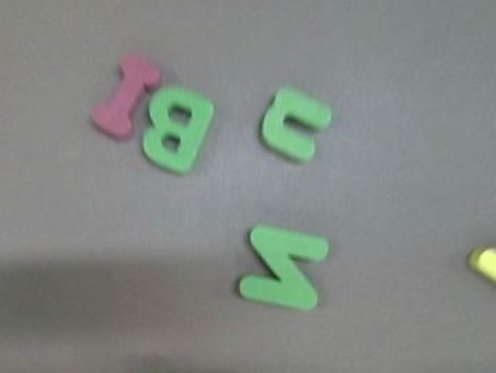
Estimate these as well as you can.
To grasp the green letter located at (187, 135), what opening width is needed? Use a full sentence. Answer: A grasp on the green letter located at (187, 135) requires a jaw opening of about 2.2 centimeters.
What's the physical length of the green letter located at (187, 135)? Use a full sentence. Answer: The overall length of the green letter located at (187, 135) works out to 3.2 centimeters.
